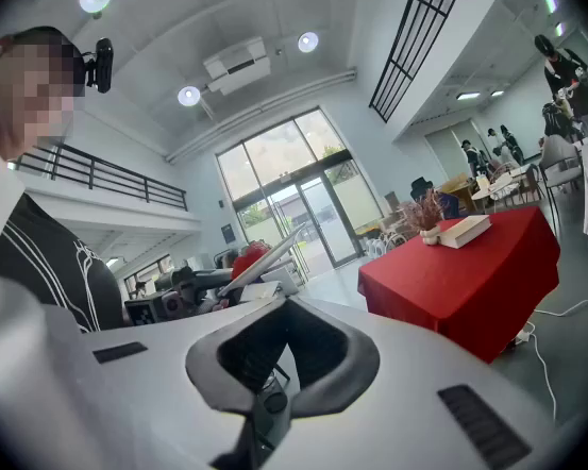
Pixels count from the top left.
Operator: the camera and the plate at (262, 262) less than 8 centimeters apart?
A) No
B) Yes
Robot: A
Operator: Can you tell if point (433, 213) is closer to the camera than point (261, 269)?
A) No
B) Yes
Robot: A
Operator: Which would the camera see as farther away: point (230, 145) or point (396, 201)?
A) point (396, 201)
B) point (230, 145)
Robot: B
Operator: Where along the depth axis is point (360, 225), counting from the camera?
A) 390 centimeters
B) 97 centimeters
C) 783 centimeters
D) 195 centimeters
Robot: A
Operator: What's the camera depth reading for point (325, 274)?
A) 219 centimeters
B) 715 centimeters
C) 396 centimeters
Robot: C
Operator: Give an estimate of the distance between the plate at (262, 262) and point (360, 225).
A) 412 centimeters
B) 1620 centimeters
C) 1026 centimeters
D) 650 centimeters
Robot: A
